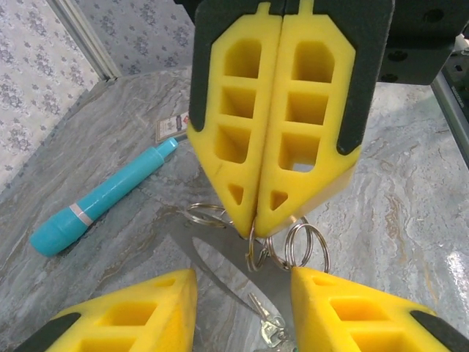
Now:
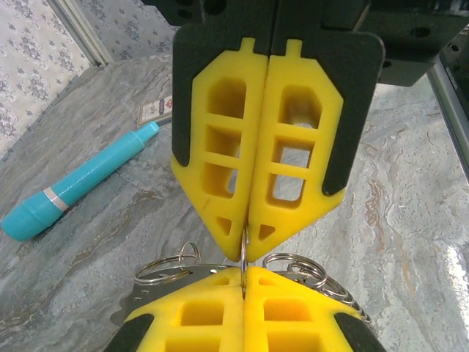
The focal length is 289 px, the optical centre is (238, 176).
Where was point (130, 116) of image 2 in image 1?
[146, 132]
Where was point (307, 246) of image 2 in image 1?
[332, 258]
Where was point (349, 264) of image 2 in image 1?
[374, 275]
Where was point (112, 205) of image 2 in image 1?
[136, 220]
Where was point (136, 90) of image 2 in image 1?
[150, 105]
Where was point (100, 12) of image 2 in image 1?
[111, 29]
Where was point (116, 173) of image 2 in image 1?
[137, 188]
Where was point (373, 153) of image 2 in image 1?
[388, 169]
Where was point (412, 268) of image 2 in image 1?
[434, 278]
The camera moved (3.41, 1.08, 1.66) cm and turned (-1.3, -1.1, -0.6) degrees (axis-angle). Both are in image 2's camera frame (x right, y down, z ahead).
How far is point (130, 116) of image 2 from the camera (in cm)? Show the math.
Match in image 1: (146, 132)
Lens distortion: small
With the camera's turn undone = (146, 132) rotated by (1.3, 1.1, 0.6) degrees = (152, 125)
Shift in x = 152 − 130 = 22 px
Pixels from centre = 152 − 238 = -86 px
Depth = (focal length × move right − pixels from centre × move ahead) ÷ shift = (289 × 3.41 − (-86) × 1.66) ÷ 22 = (985.49 − (-142.76)) ÷ 22 = 1128.25 ÷ 22 = 51.3 cm
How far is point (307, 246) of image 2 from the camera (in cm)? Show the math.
Match in image 1: (332, 258)
Lens distortion: small
With the camera's turn undone = (332, 258) rotated by (1.3, 1.1, 0.6) degrees = (337, 252)
Shift in x = 337 − 307 = 30 px
Pixels from centre = 337 − 238 = 99 px
Depth = (focal length × move right − pixels from centre × move ahead) ÷ shift = (289 × 3.41 − 99 × 1.66) ÷ 30 = (985.49 − 164.34) ÷ 30 = 821.15 ÷ 30 = 27.4 cm
